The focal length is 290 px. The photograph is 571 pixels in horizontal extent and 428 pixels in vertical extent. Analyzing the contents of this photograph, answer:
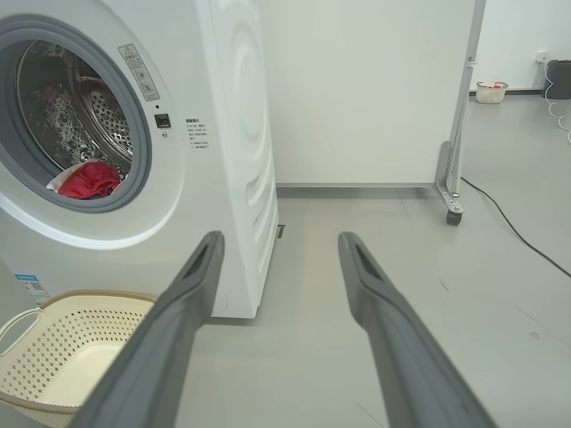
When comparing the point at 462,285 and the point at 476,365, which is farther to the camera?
the point at 462,285

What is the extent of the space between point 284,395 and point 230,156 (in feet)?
1.458

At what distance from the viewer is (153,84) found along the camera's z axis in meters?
0.443

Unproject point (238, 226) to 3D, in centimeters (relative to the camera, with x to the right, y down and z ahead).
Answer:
(-8.7, 2.3, 54.0)

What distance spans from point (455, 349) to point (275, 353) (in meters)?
0.373

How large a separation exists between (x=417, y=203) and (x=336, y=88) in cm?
52.5

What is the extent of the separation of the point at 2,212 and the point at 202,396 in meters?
0.556

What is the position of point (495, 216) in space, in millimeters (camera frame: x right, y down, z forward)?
(723, 11, 1047)

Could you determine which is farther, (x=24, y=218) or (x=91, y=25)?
(x=24, y=218)

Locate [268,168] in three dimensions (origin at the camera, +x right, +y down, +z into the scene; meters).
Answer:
(-0.049, -0.126, 0.838)

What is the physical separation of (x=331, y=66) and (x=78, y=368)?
103.2 centimetres

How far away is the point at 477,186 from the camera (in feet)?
4.103

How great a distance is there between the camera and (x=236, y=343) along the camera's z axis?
63.2cm

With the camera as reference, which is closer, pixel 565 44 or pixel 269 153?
pixel 269 153

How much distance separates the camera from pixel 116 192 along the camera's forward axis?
533 millimetres

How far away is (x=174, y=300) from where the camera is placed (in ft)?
0.264

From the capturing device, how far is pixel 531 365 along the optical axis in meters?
0.560

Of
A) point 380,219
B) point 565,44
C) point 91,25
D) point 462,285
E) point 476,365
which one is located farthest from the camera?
point 565,44

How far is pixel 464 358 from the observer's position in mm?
582

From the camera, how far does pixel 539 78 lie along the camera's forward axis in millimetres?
2525

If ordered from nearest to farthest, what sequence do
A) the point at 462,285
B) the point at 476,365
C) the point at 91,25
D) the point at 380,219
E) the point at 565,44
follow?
the point at 91,25 < the point at 476,365 < the point at 462,285 < the point at 380,219 < the point at 565,44

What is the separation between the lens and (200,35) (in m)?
0.396

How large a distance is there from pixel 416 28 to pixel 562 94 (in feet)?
7.853
